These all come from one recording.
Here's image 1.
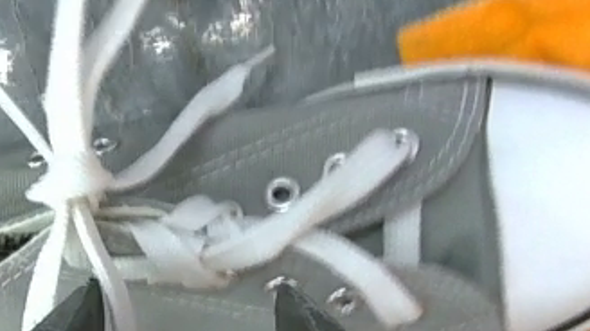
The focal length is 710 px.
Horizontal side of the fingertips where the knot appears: left
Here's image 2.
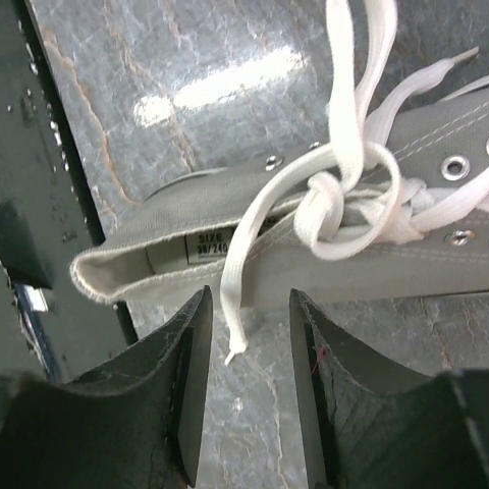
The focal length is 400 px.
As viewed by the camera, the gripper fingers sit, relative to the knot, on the left.
